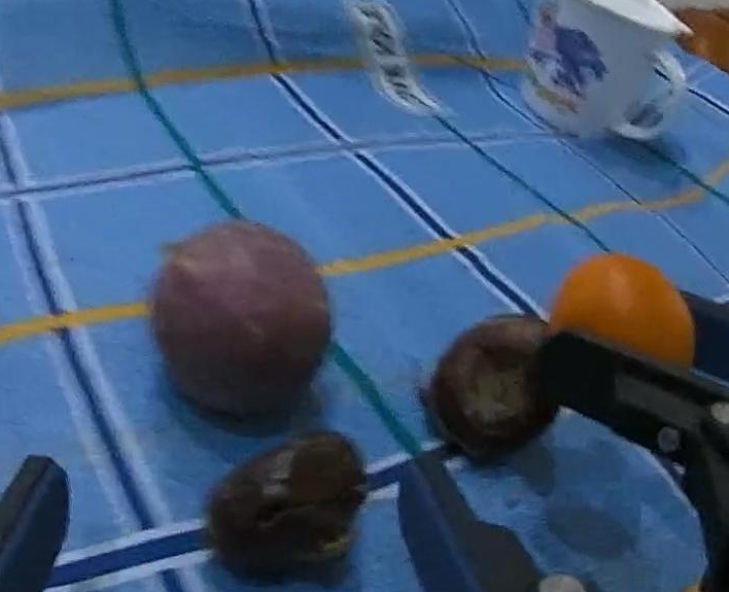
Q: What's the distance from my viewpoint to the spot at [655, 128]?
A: About 36.9 cm.
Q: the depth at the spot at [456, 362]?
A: About 17.7 cm.
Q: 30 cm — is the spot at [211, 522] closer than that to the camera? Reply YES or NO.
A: YES.
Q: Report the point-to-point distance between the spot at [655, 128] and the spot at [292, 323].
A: About 32.4 cm.
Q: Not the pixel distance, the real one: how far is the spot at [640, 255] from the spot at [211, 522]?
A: About 24.3 cm.
